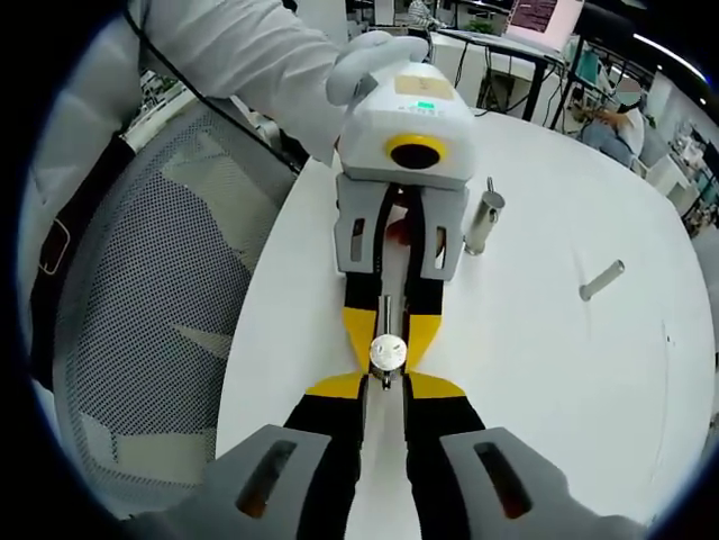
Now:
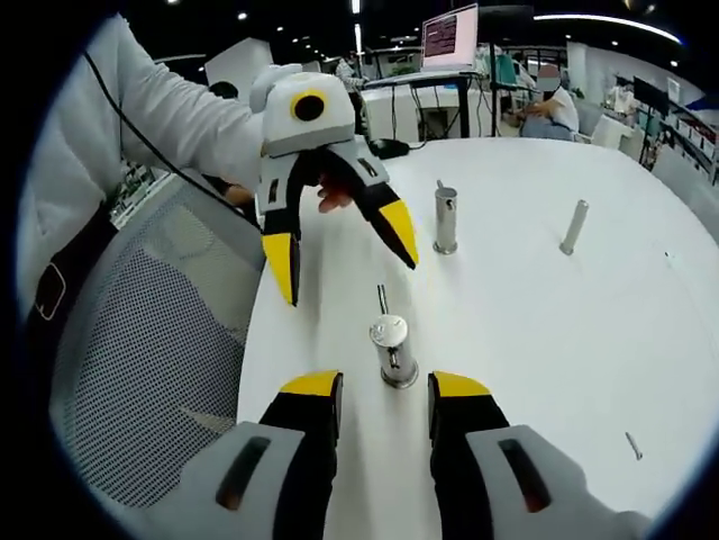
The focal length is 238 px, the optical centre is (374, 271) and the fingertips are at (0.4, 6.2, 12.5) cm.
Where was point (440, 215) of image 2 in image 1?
[480, 218]
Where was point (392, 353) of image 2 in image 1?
[386, 373]
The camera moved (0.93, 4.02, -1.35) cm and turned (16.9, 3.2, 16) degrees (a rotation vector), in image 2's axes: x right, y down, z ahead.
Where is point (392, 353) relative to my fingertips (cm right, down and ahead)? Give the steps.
Same point in image 1: (386, 373)
Lens distortion: small
With the camera's turn undone = (386, 373) rotated by (-16.9, -3.2, -16) degrees = (418, 462)
Parallax in y = 462 - 353 = 109 px
Pixels from centre = 462 - 271 = 191 px
Depth = (focal length * move down - pixels from centre * move ahead) / parallax = (238 * 4.02 - 191 * (-1.35)) / 109 = (956.76 - (-257.85)) / 109 = 1214.61 / 109 = 11.1 cm
Right of the camera ≈ 0.9 cm
Down from the camera ≈ 4.1 cm
From the fingertips = (right, down, depth) - fingertips = (0.9, 4.1, 11.1) - (0.4, 6.2, 12.5) = (0.5, -2.1, -1.4) cm
Would closing now pinch that exact spot? no
